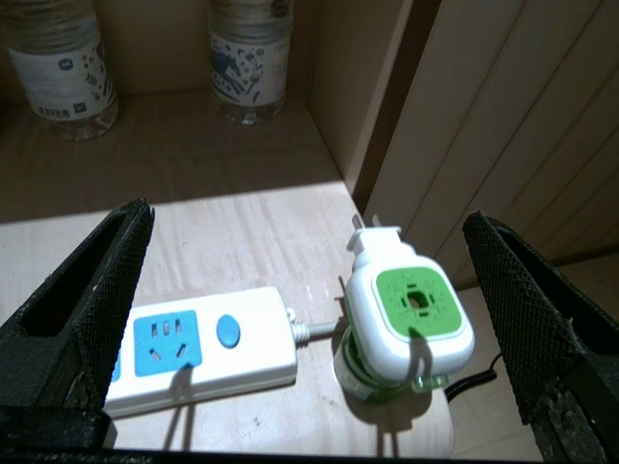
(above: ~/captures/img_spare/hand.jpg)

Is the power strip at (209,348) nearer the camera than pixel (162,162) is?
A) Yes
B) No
A
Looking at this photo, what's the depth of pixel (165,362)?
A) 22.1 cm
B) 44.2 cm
A
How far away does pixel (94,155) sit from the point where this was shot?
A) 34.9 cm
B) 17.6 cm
A
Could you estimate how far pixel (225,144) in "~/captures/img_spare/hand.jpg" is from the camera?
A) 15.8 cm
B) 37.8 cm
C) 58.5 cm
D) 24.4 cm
B
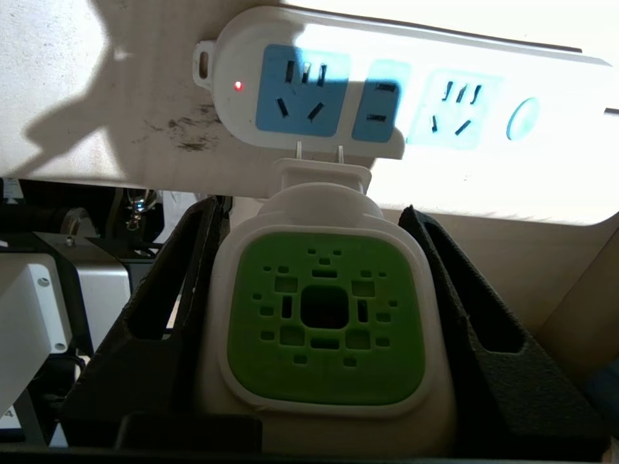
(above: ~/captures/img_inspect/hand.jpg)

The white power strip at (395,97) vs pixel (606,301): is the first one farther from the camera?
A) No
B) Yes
A
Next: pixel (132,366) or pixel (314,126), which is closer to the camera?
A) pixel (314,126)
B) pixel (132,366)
B
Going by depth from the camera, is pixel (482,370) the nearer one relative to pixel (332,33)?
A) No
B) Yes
B
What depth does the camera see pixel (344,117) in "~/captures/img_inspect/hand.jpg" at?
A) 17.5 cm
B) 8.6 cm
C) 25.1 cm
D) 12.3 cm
A
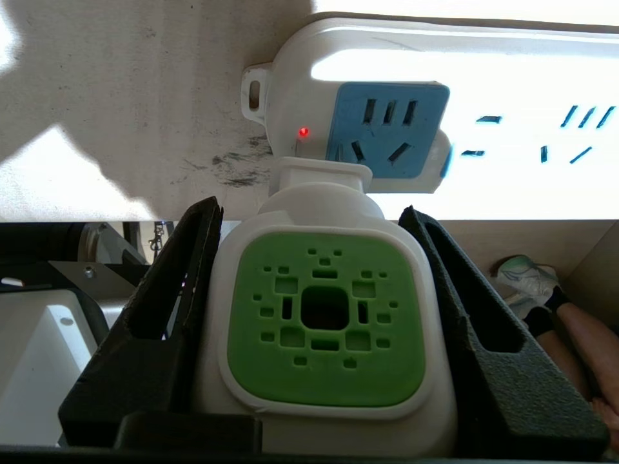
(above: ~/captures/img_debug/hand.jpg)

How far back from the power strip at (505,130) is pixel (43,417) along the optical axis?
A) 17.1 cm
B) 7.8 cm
A
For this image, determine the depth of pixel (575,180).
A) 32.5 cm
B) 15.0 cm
B
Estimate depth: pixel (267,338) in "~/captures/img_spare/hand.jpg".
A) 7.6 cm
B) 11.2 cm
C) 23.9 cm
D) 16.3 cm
C
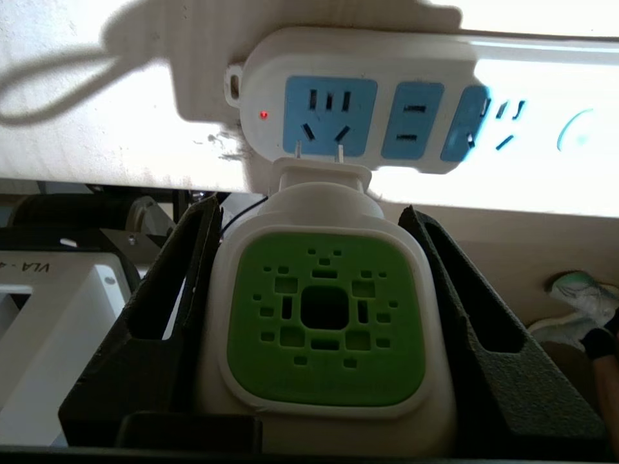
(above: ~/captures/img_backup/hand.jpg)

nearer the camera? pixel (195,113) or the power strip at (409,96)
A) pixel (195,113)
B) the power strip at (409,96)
B
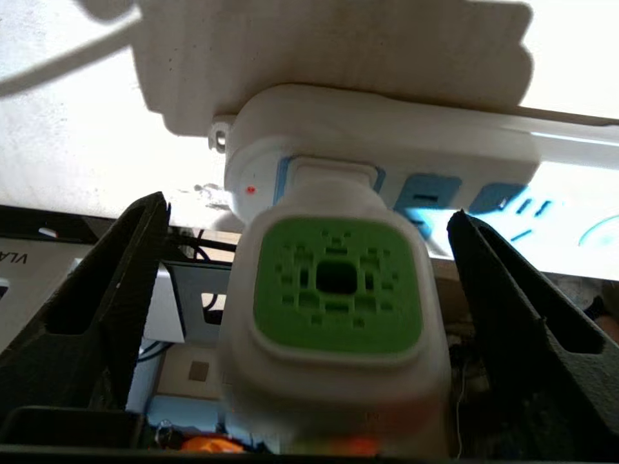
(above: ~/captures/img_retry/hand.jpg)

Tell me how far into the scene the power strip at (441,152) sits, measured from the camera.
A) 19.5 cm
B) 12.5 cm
B
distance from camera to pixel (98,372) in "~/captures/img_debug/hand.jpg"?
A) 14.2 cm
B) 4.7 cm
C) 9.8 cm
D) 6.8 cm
D
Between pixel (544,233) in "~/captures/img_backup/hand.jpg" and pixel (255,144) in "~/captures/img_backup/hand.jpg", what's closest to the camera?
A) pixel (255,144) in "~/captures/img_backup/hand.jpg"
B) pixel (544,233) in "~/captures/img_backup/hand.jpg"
A
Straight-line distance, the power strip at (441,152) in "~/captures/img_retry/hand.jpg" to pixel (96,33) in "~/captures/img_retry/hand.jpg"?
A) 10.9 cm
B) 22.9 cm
A
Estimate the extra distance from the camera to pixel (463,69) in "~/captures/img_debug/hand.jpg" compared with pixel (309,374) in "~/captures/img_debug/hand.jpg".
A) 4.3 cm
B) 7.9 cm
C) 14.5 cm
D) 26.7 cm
A
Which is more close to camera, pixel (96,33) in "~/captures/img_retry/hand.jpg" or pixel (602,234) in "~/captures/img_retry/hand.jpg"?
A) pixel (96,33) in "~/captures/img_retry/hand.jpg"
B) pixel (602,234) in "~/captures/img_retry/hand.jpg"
A
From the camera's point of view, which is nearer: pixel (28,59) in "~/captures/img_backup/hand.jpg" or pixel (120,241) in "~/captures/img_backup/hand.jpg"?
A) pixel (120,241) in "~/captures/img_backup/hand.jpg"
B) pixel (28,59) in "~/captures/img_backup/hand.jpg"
B
